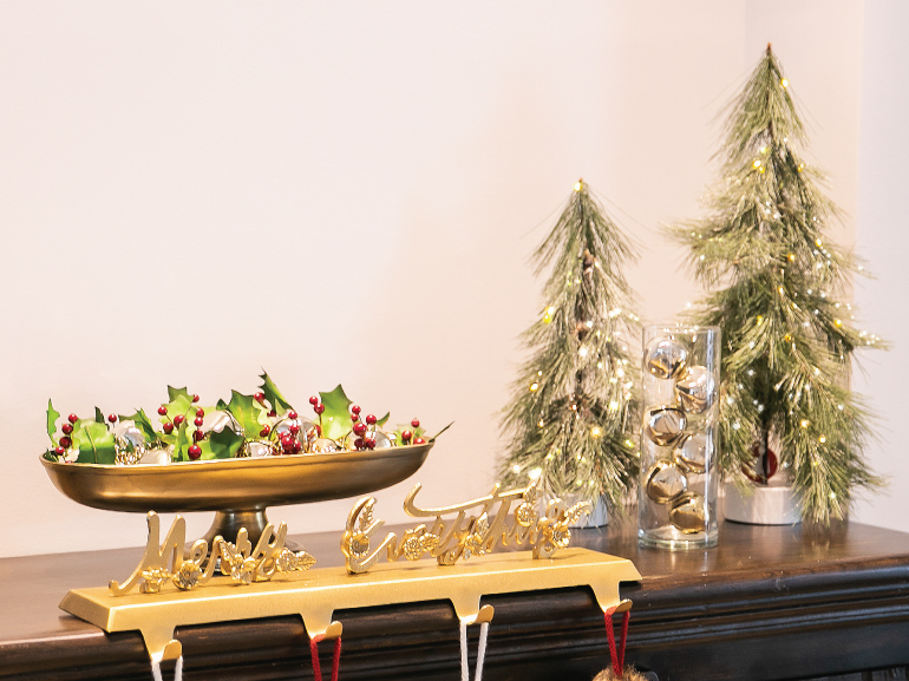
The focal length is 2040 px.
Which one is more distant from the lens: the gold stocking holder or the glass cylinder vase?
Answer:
The glass cylinder vase
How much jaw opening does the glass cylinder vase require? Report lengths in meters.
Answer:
0.08 m
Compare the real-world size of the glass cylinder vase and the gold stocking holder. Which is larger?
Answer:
The gold stocking holder
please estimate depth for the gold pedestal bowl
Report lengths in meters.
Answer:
2.11 m
